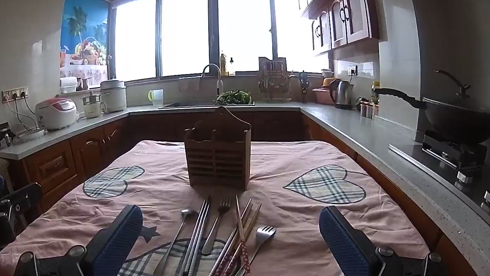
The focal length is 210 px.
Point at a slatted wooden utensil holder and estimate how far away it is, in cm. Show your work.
Pixel: (217, 145)
Edge pixels: (216, 184), (218, 107)
Span in pixels = √((218 − 216)² + (184 − 107)²) = 77 px
Physical span ≈ 18.8 cm
Distance from the camera = focal length × physical span / span in pixels = 210 × 18.8 / 77 = 51.3 cm
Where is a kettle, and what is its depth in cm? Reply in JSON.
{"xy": [342, 88], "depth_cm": 144.6}
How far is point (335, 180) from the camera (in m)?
0.476
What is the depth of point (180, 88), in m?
2.111
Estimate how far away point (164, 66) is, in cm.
228.6
